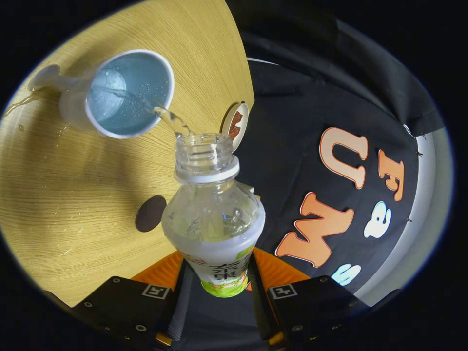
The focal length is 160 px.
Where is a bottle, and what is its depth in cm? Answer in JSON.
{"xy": [213, 219], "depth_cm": 8.1}
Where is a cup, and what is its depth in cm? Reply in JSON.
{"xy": [119, 95], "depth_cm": 13.6}
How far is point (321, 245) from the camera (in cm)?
56.4
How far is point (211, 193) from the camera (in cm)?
8.3
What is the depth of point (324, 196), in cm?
59.7
